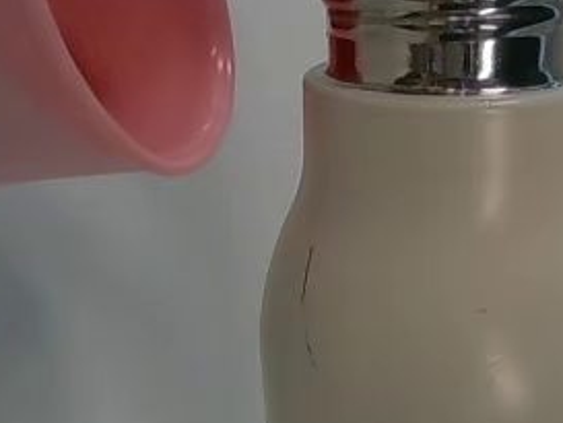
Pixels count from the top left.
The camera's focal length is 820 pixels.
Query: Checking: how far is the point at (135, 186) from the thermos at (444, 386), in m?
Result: around 0.197 meters
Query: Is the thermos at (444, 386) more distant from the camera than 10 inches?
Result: no
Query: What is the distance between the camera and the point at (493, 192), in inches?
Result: around 4.5 inches
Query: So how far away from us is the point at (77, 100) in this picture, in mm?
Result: around 127 millimeters
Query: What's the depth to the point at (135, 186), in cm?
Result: around 29.7 centimeters
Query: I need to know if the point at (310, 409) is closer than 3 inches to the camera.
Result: no
